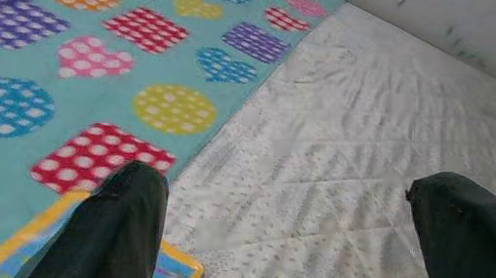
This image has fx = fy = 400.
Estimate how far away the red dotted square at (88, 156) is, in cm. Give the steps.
Physical span ~ 15.7 cm
Endpoints: (30, 169), (150, 144)
Span in pixels = sqrt((150 - 30)**2 + (169 - 144)**2) = 123 px
Distance = focal length * physical span / span in pixels = 400 * 15.7 / 123 = 51.1 cm
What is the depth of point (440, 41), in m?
1.325
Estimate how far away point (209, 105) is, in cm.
69.7
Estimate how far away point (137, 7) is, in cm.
85.6
